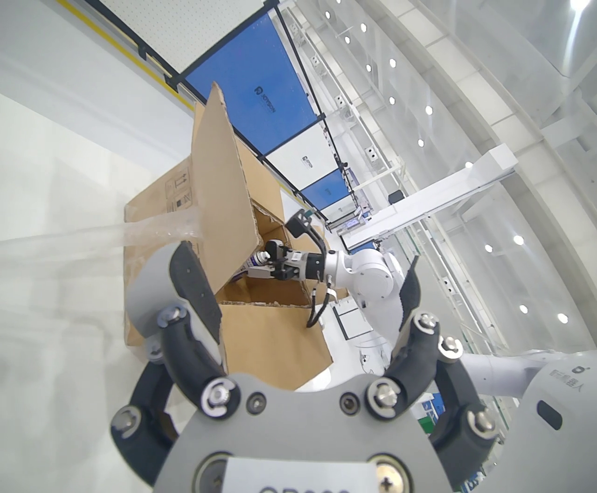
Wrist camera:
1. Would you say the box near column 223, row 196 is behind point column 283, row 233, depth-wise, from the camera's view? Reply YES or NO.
NO
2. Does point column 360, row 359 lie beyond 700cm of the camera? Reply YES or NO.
NO
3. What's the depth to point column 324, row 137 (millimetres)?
The depth is 3329mm.
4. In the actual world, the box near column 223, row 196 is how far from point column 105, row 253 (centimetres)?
23.2cm or so.
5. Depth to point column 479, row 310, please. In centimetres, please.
Estimated at 588.7cm.
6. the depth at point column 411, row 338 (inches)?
That's 3.0in.
